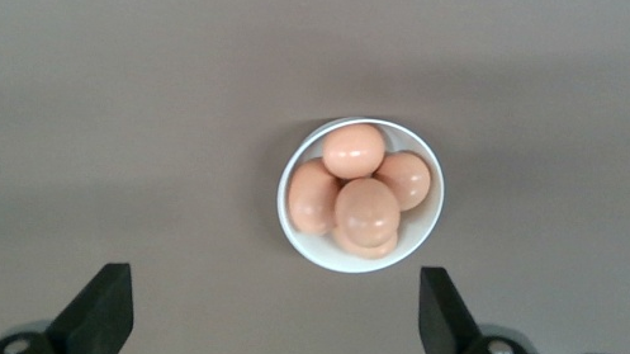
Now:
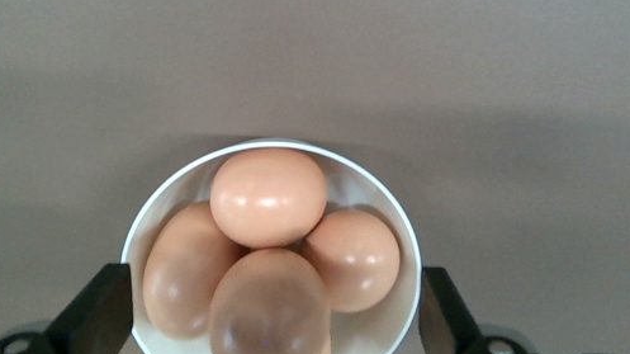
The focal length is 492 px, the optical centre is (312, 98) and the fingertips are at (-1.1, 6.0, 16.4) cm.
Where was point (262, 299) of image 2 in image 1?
[364, 201]
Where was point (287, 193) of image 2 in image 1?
[364, 148]
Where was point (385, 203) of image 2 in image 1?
[418, 147]
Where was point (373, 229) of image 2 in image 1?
[413, 162]
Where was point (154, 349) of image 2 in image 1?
[300, 242]
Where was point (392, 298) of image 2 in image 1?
[428, 199]
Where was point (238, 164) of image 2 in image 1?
[335, 135]
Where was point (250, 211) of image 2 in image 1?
[347, 160]
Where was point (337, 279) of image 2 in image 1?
[398, 191]
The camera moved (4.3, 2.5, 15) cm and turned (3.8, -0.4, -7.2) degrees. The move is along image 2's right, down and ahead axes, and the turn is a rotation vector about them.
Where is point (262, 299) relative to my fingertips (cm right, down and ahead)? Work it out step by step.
Same point in image 1: (364, 201)
Lens distortion: small
With the camera's turn undone = (364, 201) rotated by (-3.8, 0.4, 7.2) degrees = (353, 242)
Parallax in x = 353 − 262 = 91 px
Pixels from centre = 353 − 312 = 41 px
Depth = (focal length × move right − pixels from centre × move ahead) / parallax = (492 × 4.3 − 41 × 15) / 91 = (2115.6 − 615) / 91 = 1500.6 / 91 = 16.5 cm
Right of the camera = (x − centre x) × depth / focal length = (262 − 312) × 16.5 / 492 = -1.7 cm
Down from the camera = (y − centre y) × depth / focal length = (299 − 98) × 16.5 / 492 = 6.7 cm
From the fingertips = (right, down, depth) − fingertips = (-1.7, 6.7, 16.5) − (-1.1, 6.0, 16.4) = (-0.6, 0.7, 0.1) cm
If I closed now, would that point be between the fingertips? yes
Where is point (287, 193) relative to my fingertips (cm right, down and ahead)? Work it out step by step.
Same point in image 1: (364, 148)
Lens distortion: small
With the camera's turn undone = (364, 148) rotated by (-3.8, 0.4, 7.2) degrees = (359, 188)
Parallax in x = 359 − 287 = 72 px
Pixels from centre = 359 − 312 = 47 px
Depth = (focal length × move right − pixels from centre × move ahead) / parallax = (492 × 4.3 − 47 × 15) / 72 = (2115.6 − 705) / 72 = 1410.6 / 72 = 19.6 cm
Right of the camera = (x − centre x) × depth / focal length = (287 − 312) × 19.6 / 492 = -1.0 cm
Down from the camera = (y − centre y) × depth / focal length = (193 − 98) × 19.6 / 492 = 3.8 cm
From the fingertips = (right, down, depth) − fingertips = (-1.0, 3.8, 19.6) − (-1.1, 6.0, 16.4) = (0.1, -2.2, 3.2) cm
If I closed now, would that point be between the fingertips? no
